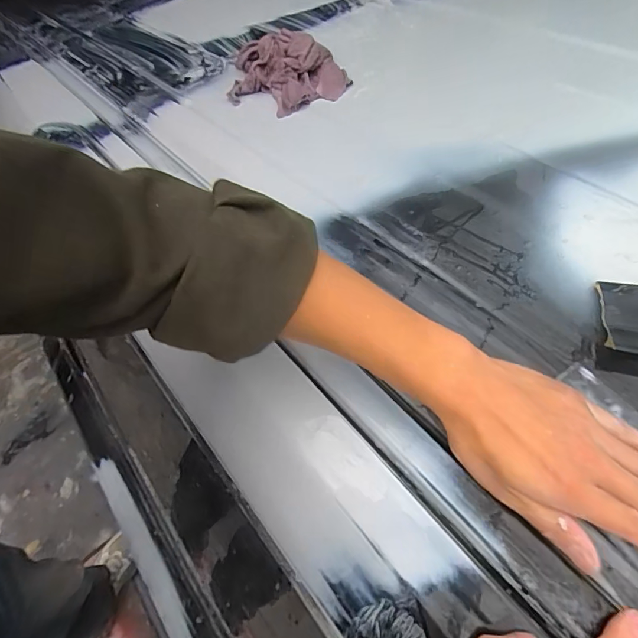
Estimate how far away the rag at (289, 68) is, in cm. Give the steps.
Opposite edges: (233, 83), (352, 83)
Actual size ~ 17.4 cm
Size in pixels = 352 - 233 = 119 px
Focal length ~ 420 px
Distance = focal length * actual size / size in pixels = 420 * 17.4 / 119 = 61.4 cm
